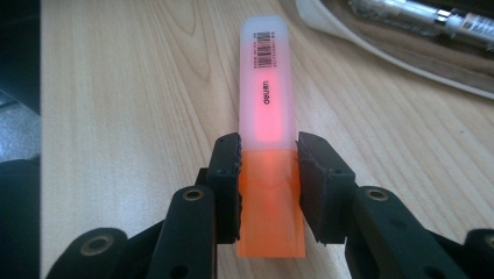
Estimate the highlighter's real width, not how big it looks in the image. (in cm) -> Approx. 1.9 cm
